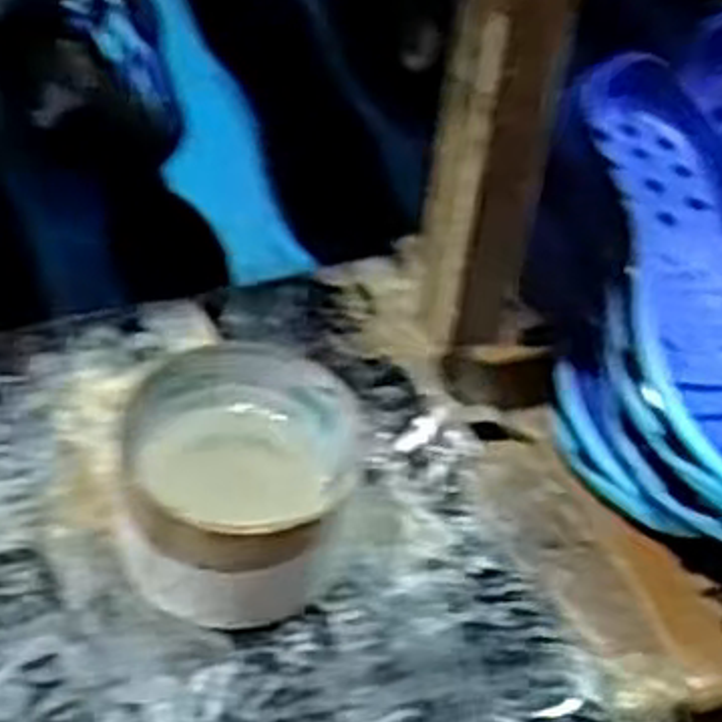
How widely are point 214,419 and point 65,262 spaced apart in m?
0.21

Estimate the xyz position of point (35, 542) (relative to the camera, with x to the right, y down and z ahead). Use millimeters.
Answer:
(-111, 61, 453)

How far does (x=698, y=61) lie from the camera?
1.762 ft

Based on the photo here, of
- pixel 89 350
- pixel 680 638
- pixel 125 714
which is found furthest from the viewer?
pixel 89 350

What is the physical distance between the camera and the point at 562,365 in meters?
0.50

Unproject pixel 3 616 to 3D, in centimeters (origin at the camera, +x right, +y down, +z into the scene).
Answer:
(-11.8, 8.4, 43.3)

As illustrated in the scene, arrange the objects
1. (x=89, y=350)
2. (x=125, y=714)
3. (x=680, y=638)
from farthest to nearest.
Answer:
(x=89, y=350) > (x=680, y=638) > (x=125, y=714)

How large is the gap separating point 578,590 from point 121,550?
6.24 inches

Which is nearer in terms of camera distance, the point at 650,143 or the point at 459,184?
the point at 459,184

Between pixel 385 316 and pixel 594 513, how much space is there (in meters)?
0.11

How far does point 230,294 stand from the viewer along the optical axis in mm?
549

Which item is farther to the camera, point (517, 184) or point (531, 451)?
point (531, 451)

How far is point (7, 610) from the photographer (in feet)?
1.43

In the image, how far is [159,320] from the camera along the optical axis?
532 mm

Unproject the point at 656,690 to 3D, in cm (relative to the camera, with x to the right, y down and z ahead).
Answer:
(9.6, 10.7, 44.5)

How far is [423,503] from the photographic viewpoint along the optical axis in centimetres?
47.9

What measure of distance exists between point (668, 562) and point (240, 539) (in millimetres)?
161

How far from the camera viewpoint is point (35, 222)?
25.44 inches

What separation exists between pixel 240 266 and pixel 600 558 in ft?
0.78

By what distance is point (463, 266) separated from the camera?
449 mm

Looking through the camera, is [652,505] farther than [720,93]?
No

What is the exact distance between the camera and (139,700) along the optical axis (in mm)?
413
